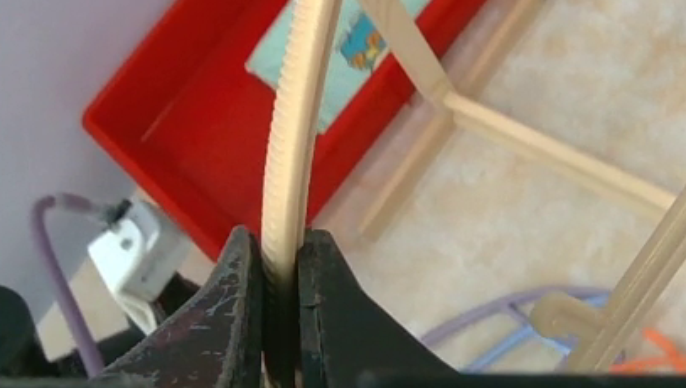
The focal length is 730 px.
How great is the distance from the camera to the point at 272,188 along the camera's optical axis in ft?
0.403

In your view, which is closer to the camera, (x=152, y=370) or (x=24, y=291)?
(x=152, y=370)

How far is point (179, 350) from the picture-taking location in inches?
3.36

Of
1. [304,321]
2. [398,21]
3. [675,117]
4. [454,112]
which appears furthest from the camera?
[454,112]

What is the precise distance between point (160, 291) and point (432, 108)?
0.349 m

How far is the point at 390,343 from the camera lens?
89mm

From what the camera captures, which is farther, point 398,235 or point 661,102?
point 398,235

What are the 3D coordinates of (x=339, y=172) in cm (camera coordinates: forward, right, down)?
(66.8, -0.4, -2.0)

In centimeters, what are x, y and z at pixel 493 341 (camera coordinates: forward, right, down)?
(57.1, 11.4, 11.2)

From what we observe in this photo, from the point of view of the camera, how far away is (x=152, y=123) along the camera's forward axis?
2.690ft

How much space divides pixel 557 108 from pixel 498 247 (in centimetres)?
13.0

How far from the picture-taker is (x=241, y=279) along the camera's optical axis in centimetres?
11.3

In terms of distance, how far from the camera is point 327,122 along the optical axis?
0.694 meters

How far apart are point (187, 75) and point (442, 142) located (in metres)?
0.325

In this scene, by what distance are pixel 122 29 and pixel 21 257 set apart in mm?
278

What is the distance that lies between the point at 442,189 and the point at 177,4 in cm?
36.1

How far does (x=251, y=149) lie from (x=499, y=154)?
0.258 meters

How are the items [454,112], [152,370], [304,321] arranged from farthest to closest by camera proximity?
[454,112] → [304,321] → [152,370]

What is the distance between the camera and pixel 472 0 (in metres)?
0.671

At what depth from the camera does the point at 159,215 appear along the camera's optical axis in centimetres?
39.2

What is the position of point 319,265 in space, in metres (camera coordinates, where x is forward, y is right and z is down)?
(0.119, -0.004, 0.011)

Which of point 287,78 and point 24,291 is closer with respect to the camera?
point 287,78

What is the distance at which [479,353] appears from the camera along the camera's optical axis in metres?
0.572
